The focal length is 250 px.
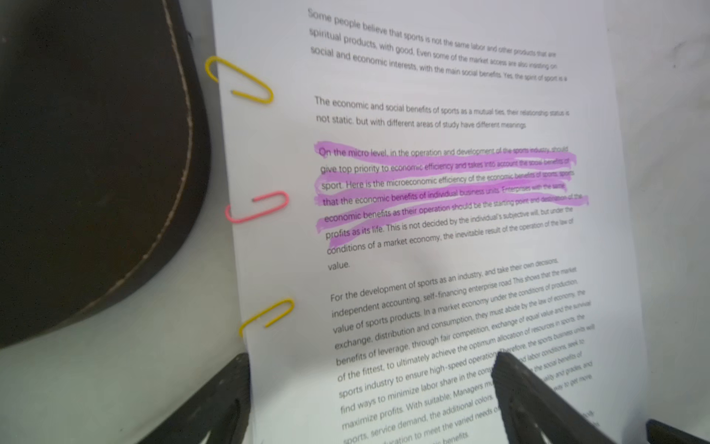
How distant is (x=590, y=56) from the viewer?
0.138 m

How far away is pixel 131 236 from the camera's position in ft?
0.247

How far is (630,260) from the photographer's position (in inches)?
5.57

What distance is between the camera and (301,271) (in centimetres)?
10.2

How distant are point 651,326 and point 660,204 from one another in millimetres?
73

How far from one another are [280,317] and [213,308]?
2.4 cm

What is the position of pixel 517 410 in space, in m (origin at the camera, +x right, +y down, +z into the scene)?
(0.051, 0.056, 0.076)

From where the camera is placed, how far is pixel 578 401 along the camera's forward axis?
13.0 centimetres

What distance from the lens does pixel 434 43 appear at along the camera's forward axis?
11.6cm

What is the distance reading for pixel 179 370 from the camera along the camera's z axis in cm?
9.2

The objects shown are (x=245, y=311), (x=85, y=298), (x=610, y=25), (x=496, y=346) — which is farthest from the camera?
(x=610, y=25)

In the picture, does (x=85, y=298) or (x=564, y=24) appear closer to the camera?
(x=85, y=298)

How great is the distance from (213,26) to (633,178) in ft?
0.763

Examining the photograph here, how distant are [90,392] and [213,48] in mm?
119

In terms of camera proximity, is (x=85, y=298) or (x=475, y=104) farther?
(x=475, y=104)

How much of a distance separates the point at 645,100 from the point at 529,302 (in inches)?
5.79

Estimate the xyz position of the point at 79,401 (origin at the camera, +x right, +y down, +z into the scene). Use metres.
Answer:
(-0.090, 0.055, 0.087)

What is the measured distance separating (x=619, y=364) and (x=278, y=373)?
191 mm

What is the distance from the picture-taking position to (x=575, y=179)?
0.133 meters

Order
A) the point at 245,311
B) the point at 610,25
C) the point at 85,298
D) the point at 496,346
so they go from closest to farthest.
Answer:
1. the point at 85,298
2. the point at 245,311
3. the point at 496,346
4. the point at 610,25

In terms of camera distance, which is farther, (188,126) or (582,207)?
(582,207)

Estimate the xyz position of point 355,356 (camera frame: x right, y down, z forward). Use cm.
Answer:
(0.1, 5.3, 10.5)

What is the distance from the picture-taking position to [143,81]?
7.6 centimetres
